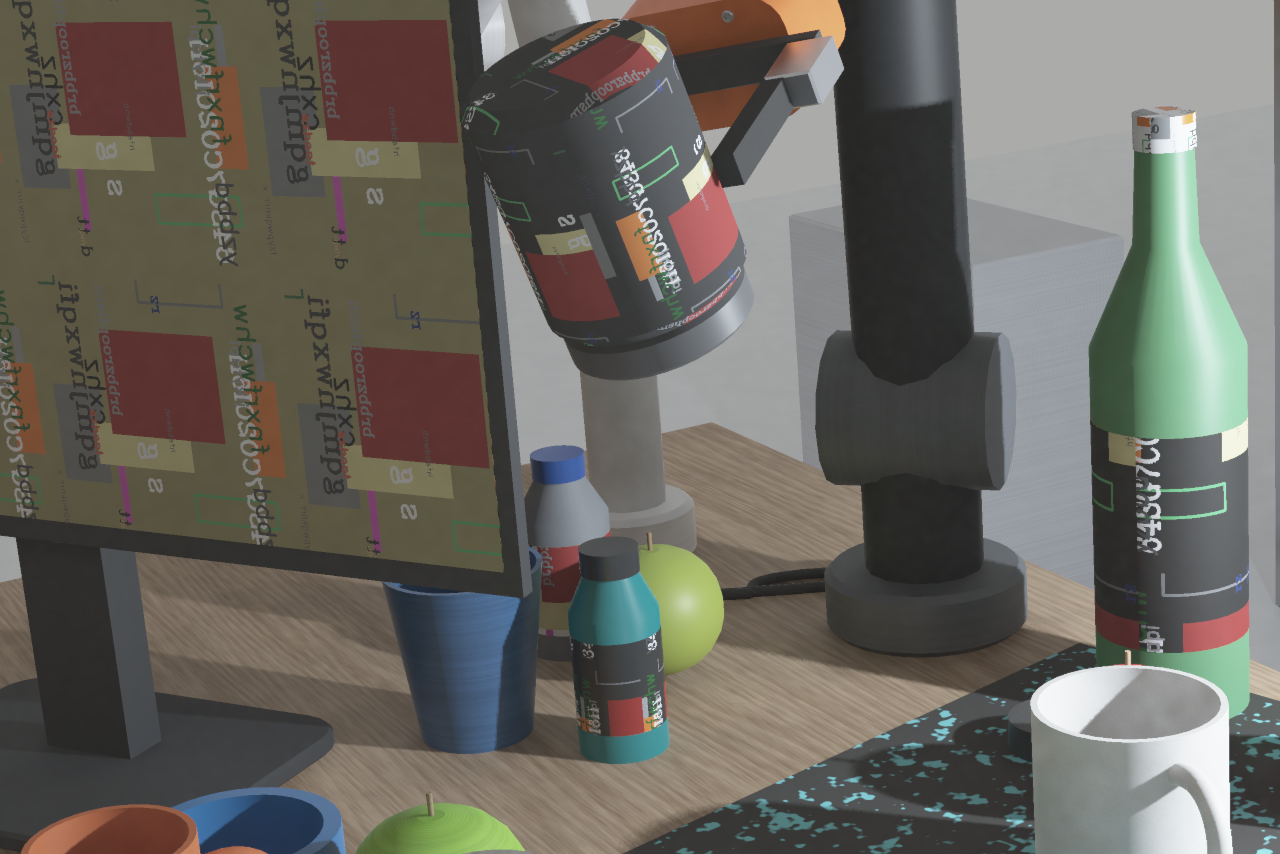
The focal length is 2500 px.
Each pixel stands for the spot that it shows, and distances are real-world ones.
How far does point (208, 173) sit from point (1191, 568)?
505 millimetres

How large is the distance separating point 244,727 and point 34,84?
35.4 centimetres

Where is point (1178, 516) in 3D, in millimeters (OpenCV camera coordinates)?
(260, 43, 1207)

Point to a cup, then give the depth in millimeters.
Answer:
(469, 662), 1252 millimeters

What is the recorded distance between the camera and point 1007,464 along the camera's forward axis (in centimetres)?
137.1

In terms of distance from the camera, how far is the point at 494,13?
1734 mm

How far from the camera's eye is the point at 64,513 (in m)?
1.233

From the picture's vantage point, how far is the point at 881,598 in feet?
4.426

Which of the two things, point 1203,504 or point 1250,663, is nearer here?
point 1203,504

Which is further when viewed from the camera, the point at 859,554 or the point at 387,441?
the point at 859,554

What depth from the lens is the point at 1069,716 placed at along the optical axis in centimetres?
110.1

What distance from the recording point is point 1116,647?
4.083ft

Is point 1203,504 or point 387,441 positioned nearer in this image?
point 387,441

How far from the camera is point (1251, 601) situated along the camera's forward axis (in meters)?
3.411

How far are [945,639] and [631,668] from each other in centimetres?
20.1

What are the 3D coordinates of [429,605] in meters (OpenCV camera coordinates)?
(-0.104, 0.089, 1.241)

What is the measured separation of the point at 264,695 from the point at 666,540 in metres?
0.274

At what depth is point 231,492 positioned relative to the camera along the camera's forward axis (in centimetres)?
117.8
